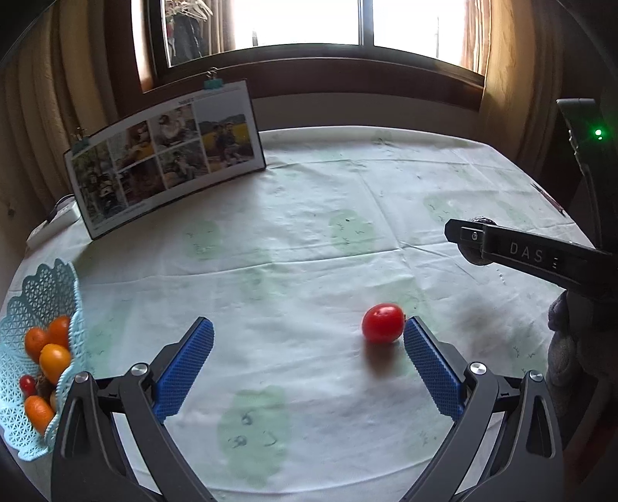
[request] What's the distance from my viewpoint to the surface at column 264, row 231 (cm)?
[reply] Close to 23.5 cm.
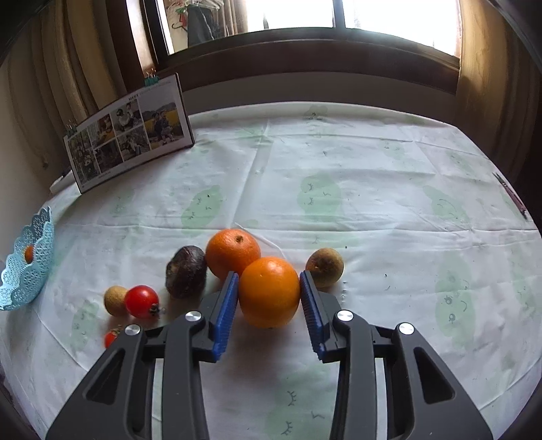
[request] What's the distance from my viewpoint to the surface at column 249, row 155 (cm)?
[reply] Close to 27.6 cm.
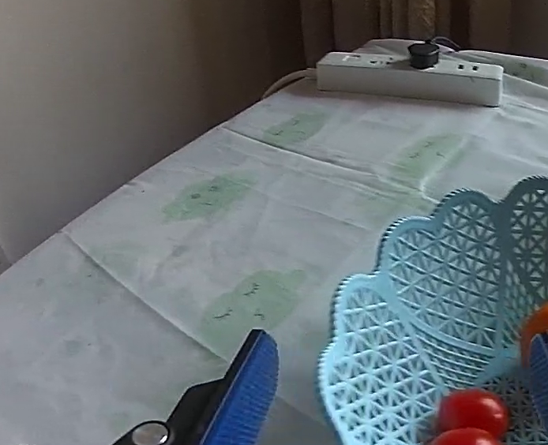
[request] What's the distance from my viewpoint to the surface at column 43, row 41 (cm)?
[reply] Close to 55.1 cm.
